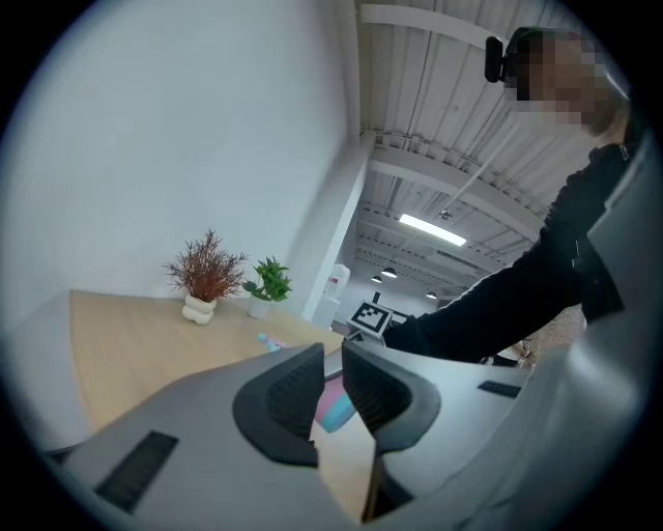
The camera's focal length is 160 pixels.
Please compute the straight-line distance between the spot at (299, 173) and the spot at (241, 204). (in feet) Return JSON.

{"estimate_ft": 2.6}

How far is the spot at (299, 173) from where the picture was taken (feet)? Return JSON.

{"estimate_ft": 4.8}

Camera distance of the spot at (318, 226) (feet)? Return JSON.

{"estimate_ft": 7.3}

